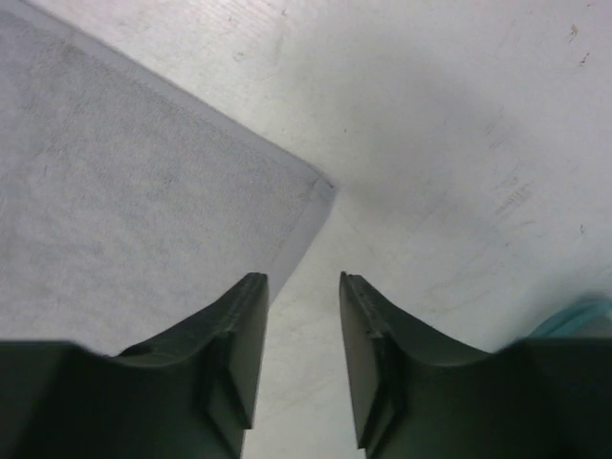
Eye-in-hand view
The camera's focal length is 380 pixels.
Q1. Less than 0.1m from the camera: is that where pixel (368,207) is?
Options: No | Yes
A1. No

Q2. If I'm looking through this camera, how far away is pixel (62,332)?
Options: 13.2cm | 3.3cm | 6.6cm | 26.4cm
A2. 26.4cm

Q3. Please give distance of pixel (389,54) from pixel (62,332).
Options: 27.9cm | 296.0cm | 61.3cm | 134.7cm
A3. 27.9cm

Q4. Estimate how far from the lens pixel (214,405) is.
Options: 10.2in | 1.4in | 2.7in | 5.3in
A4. 2.7in

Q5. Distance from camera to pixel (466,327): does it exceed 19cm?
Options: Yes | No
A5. Yes

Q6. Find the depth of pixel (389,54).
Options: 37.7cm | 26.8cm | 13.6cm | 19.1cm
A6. 19.1cm

